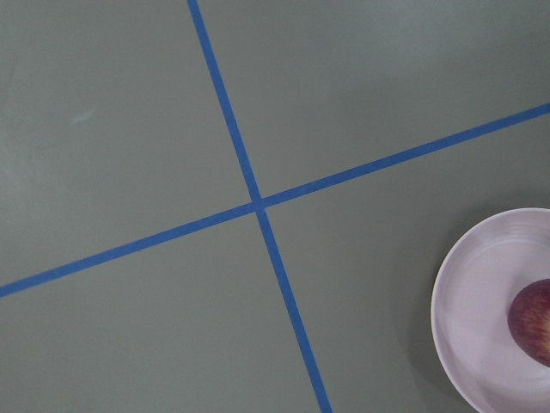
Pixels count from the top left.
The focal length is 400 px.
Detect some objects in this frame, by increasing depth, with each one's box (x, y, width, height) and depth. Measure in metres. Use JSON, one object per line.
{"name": "dark red fruit", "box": [508, 279, 42, 88], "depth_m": 0.343}
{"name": "pink plate", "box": [431, 208, 119, 205], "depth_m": 0.379}

